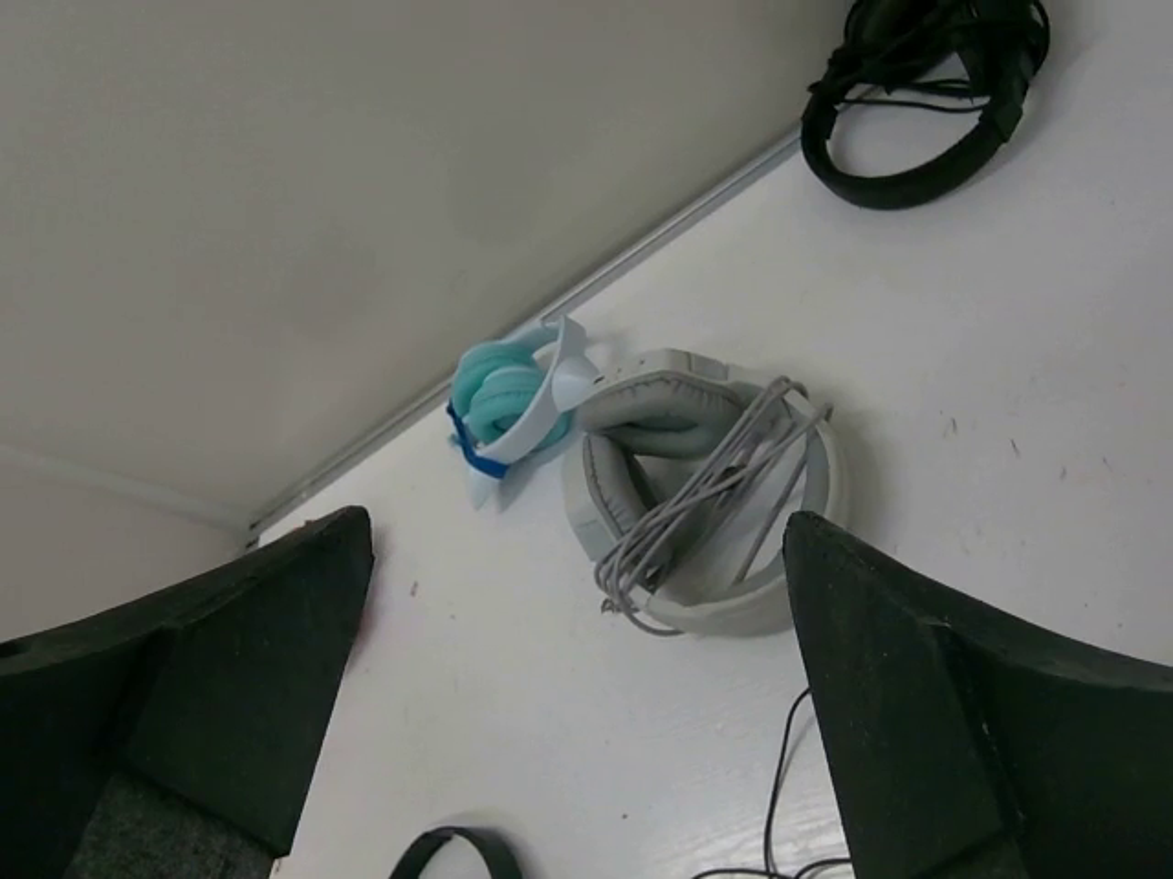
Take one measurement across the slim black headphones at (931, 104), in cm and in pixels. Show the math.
Real span ≈ 15.9 cm
Edges: (809, 104), (1023, 104)
Apparent span = 1023 - 809 = 214 px
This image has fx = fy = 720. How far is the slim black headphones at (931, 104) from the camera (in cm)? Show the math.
Depth = focal length × real span / apparent span = 720 × 15.9 / 214 = 53.5 cm
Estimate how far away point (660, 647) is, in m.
0.495
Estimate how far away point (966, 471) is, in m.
0.413
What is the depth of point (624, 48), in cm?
55.3
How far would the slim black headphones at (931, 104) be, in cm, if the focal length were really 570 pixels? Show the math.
Depth = focal length × real span / apparent span = 570 × 15.9 / 214 = 42.4 cm
